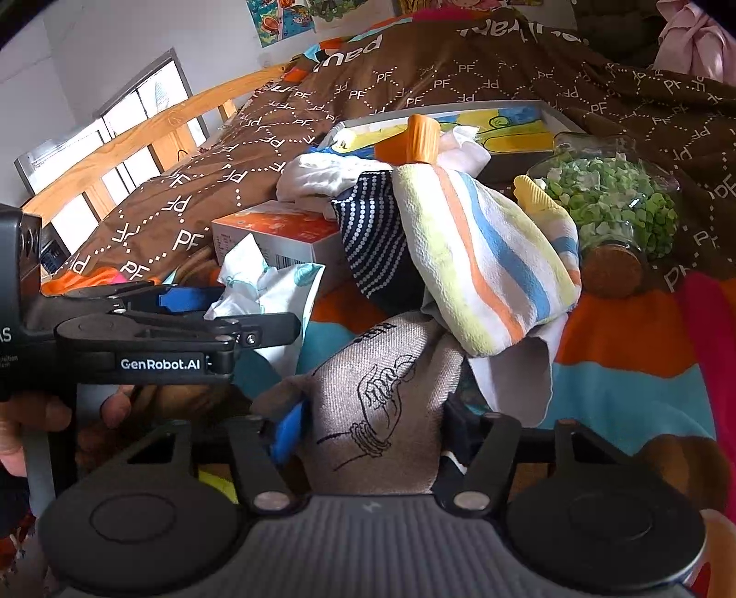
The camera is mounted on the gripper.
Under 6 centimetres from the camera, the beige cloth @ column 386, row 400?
No
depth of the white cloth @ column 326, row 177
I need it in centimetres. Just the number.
23.2
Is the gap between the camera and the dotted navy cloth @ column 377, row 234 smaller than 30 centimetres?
Yes
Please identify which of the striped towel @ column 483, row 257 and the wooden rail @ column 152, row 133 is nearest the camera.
striped towel
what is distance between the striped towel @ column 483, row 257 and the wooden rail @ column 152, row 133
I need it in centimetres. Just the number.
71.9
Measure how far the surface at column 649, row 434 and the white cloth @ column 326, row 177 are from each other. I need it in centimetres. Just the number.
26.2
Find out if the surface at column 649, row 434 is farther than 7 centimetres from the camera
Yes
